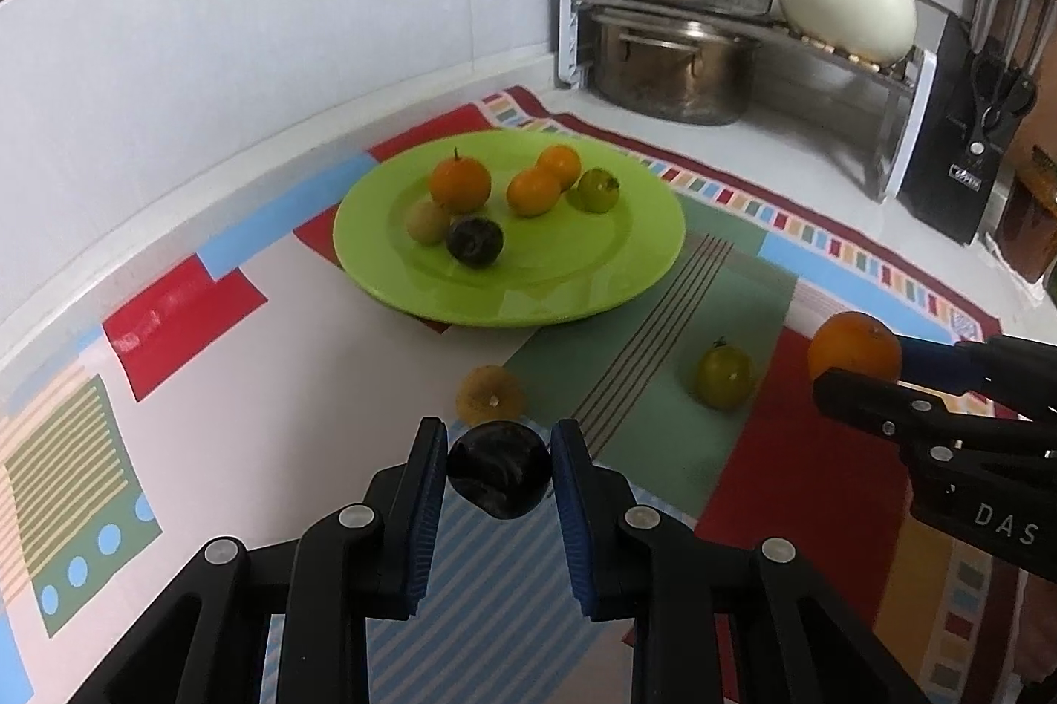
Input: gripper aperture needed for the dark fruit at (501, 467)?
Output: It's about 2.6 centimetres across.
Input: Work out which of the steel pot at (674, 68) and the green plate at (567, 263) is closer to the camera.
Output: the green plate
